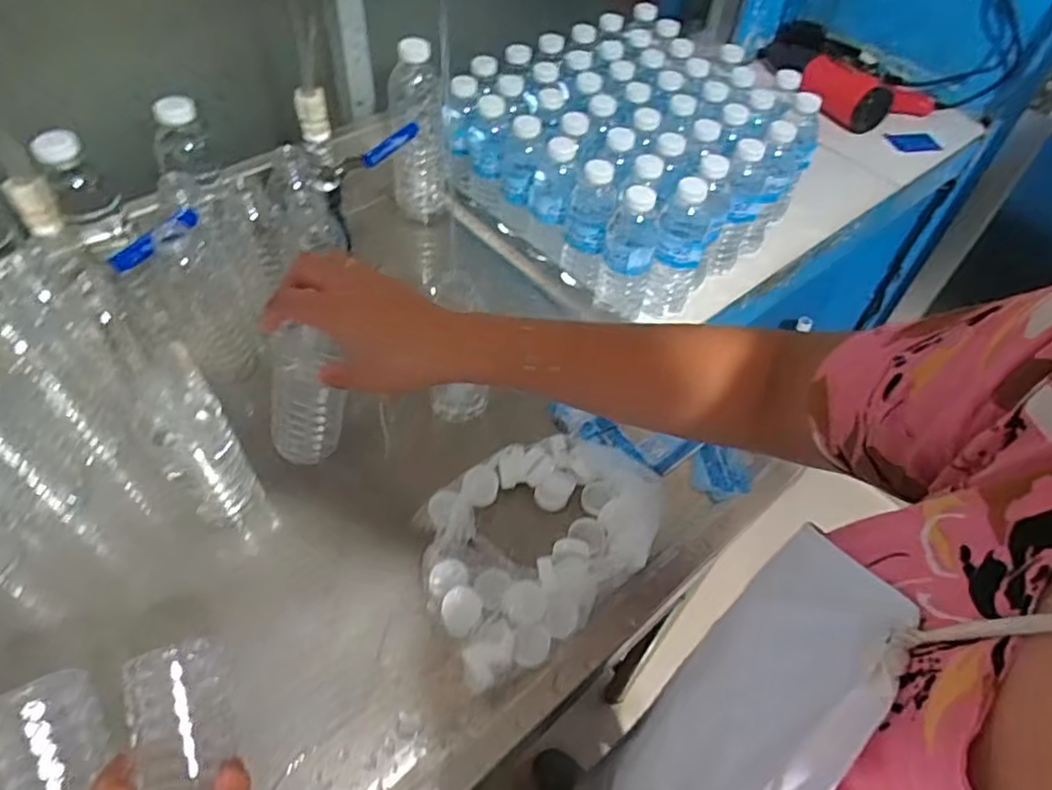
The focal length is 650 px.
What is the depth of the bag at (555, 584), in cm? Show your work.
Edges: (432, 610), (658, 475)
Actual size ≈ 22.4 cm
Size in pixels = sqrt((658 - 432)^2 + (610 - 475)^2) = 263 px
Distance = focal length * actual size / size in pixels = 650 * 22.4 / 263 = 55.4 cm
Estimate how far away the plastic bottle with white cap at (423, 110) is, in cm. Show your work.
Edges: (409, 35), (419, 223)
Actual size ≈ 21.9 cm
Size in pixels = sqrt((419 - 409)^2 + (223 - 35)^2) = 188 px
Distance = focal length * actual size / size in pixels = 650 * 21.9 / 188 = 75.7 cm
